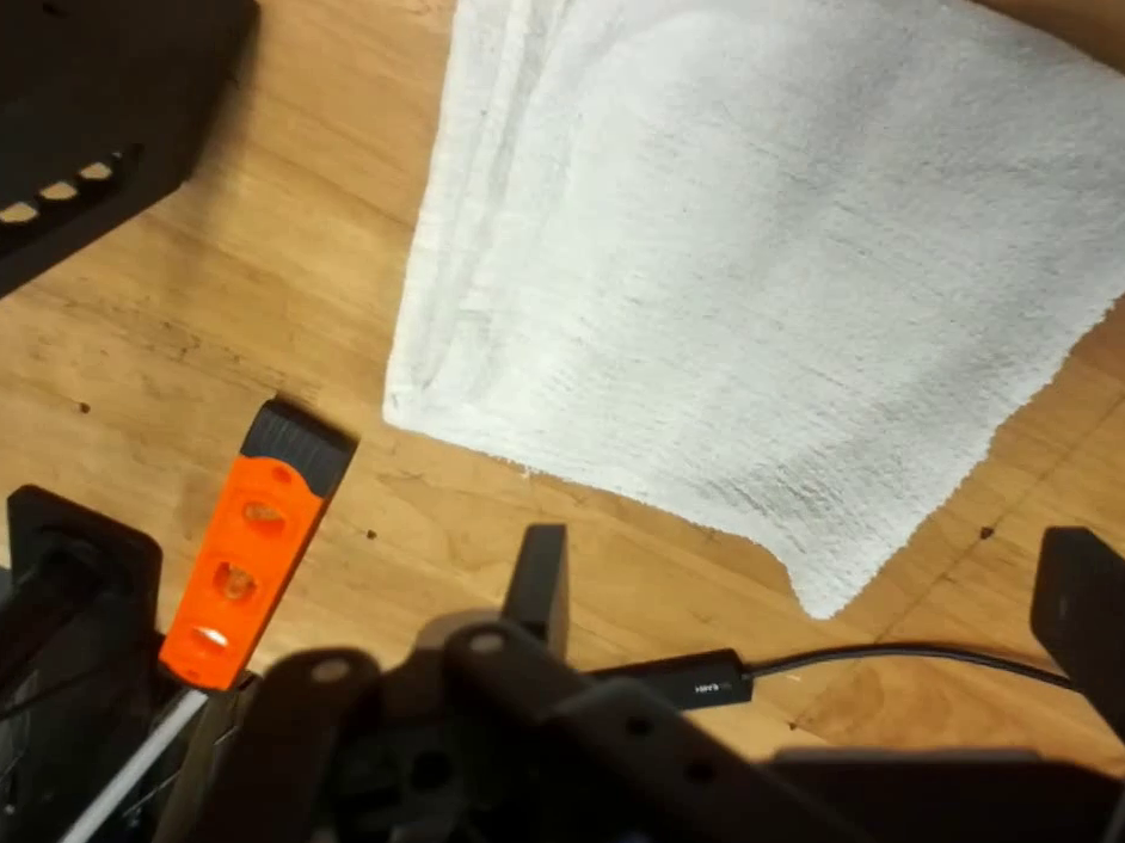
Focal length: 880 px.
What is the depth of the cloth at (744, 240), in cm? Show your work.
Actual size ≈ 21.1 cm
Endpoints: (442, 103), (1048, 379)
Size in the image = √((1048 − 442)² + (379 − 103)²) = 666 px
Depth = focal length × actual size ÷ size in the image = 880 × 21.1 ÷ 666 = 27.9 cm
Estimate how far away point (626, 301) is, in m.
0.30
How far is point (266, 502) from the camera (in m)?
0.39
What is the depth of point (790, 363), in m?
0.30
